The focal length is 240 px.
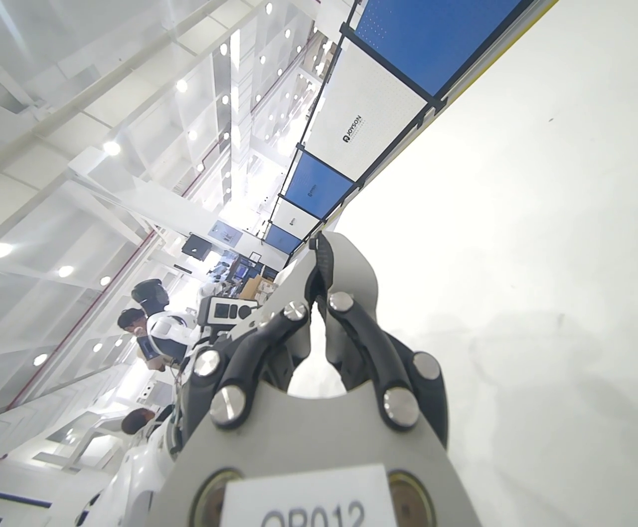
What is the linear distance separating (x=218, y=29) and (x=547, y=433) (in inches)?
315.48

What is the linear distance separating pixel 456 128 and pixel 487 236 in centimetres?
21.9

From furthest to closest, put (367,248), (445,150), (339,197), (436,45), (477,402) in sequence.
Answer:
(339,197) → (436,45) → (367,248) → (445,150) → (477,402)

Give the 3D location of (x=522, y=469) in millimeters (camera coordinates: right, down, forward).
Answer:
(97, 105, 107)

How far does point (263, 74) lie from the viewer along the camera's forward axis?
6958 millimetres

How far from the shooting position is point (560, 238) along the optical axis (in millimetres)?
143

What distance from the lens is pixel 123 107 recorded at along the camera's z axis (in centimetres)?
450.7

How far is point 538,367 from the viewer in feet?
0.40

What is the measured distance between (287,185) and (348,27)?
6.982ft

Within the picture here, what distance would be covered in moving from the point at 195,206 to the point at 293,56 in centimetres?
625.2

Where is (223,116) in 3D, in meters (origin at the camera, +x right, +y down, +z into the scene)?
(-3.070, -4.260, 6.950)

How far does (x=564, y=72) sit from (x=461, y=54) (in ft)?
7.33

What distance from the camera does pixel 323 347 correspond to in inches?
14.65

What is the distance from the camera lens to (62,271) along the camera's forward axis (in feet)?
16.67

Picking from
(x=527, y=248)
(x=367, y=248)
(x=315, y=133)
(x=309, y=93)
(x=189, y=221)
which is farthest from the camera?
(x=309, y=93)

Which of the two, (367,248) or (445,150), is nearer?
(445,150)

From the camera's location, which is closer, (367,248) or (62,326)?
(367,248)

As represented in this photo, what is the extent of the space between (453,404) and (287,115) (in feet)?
28.03

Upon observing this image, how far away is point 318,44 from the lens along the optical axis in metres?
7.36

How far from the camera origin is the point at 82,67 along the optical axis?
13.406ft

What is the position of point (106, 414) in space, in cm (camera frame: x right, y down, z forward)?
(-552.4, 414.1, 563.0)

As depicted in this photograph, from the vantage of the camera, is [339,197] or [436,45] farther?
[339,197]

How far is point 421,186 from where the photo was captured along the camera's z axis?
0.34 m
